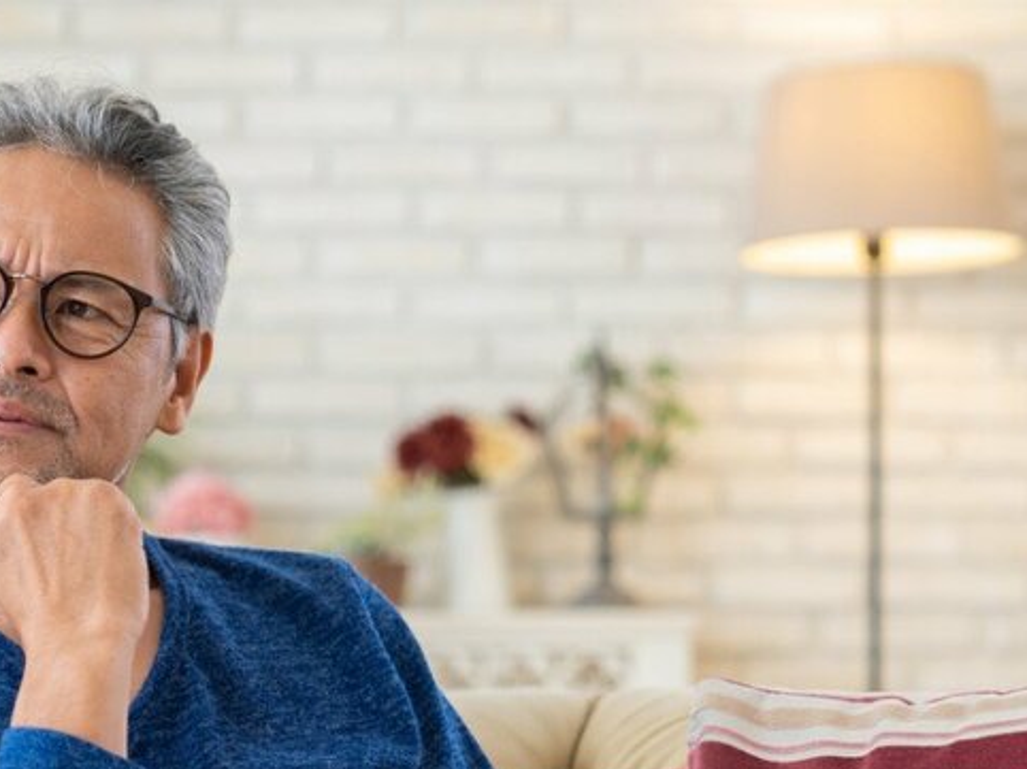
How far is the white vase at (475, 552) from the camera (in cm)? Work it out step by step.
Endpoints: (472, 487), (480, 616)
Actual size ≈ 22.7 cm
Size in the image = √((480 - 472)² + (616 - 487)²) = 129 px
Focal length ≈ 2230 px
Depth = focal length · actual size / size in the image = 2230 · 22.7 / 129 = 392.4 cm
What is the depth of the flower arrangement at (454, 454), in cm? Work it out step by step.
Endpoints: (390, 449), (537, 449)
Actual size ≈ 25.6 cm
Size in the image = 537 - 390 = 147 px
Depth = focal length · actual size / size in the image = 2230 · 25.6 / 147 = 388.4 cm
